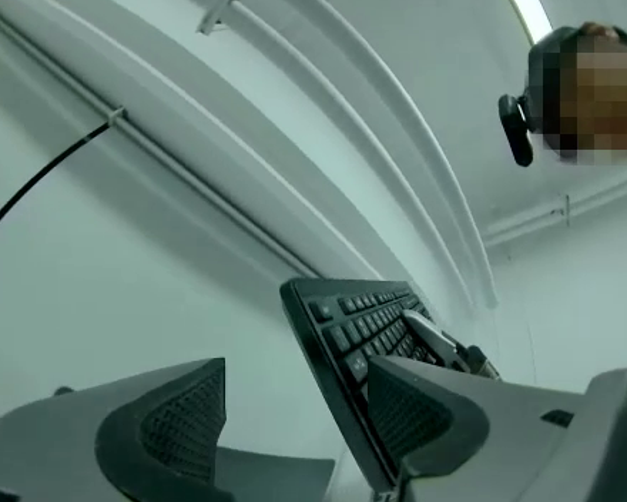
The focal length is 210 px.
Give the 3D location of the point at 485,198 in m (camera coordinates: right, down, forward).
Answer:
(1.638, -0.499, 1.750)

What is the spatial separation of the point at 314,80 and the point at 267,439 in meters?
1.34

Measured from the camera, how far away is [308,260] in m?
1.04

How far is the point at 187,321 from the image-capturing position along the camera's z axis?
24.46 inches

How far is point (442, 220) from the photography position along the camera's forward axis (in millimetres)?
1098

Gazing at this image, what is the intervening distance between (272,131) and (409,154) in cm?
59.1

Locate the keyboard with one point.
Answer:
(364, 328)

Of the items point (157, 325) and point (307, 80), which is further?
point (307, 80)

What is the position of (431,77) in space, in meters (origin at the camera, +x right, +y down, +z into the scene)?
(0.859, -1.237, 1.213)

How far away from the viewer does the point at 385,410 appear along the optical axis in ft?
0.23

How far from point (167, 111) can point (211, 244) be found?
1.752ft

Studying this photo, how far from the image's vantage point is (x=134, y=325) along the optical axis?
1.655ft

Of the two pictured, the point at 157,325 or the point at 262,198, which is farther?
the point at 262,198

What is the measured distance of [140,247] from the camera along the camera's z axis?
582 millimetres

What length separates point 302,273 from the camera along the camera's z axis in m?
1.04

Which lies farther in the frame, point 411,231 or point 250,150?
point 411,231

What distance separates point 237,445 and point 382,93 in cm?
133.2

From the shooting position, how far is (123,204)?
57.0 cm
